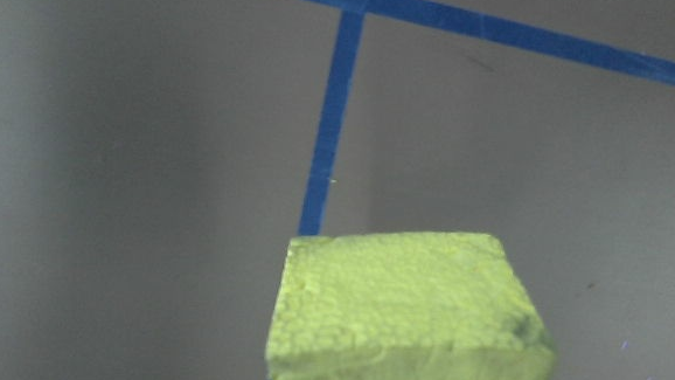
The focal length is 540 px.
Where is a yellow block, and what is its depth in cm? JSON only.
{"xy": [409, 352], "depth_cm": 11.5}
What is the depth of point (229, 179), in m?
0.235
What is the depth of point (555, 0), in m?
0.232
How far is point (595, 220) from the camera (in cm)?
27.0
